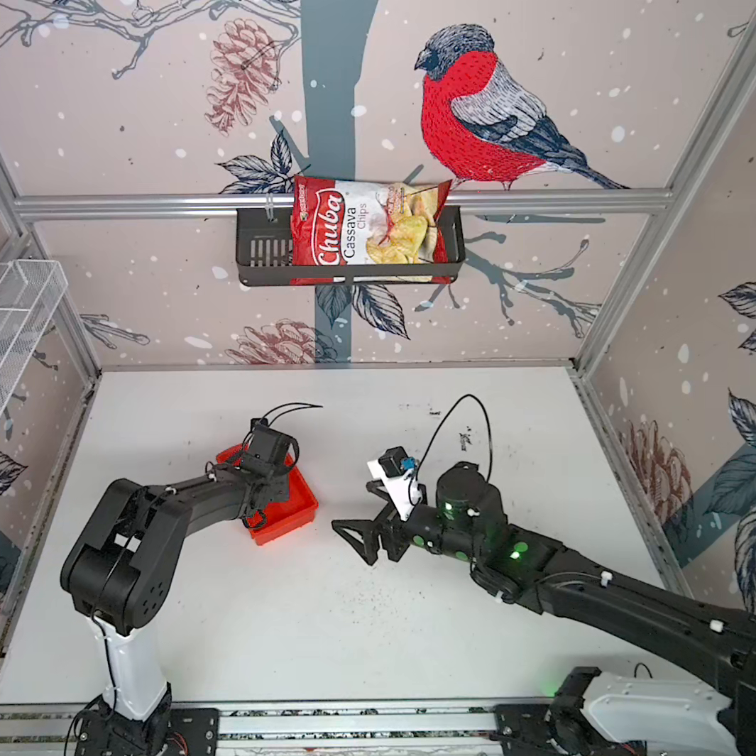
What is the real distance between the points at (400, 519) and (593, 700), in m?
0.312
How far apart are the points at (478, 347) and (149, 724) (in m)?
1.006
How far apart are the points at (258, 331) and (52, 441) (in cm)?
52.6
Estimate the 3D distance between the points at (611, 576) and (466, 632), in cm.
38.1
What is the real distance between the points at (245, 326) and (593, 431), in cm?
80.7
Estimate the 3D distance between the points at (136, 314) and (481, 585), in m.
0.920
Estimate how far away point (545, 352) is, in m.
1.257
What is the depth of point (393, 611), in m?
0.868
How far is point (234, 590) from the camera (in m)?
0.902
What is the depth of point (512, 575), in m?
0.580
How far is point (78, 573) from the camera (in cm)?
51.1
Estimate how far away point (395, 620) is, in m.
0.859
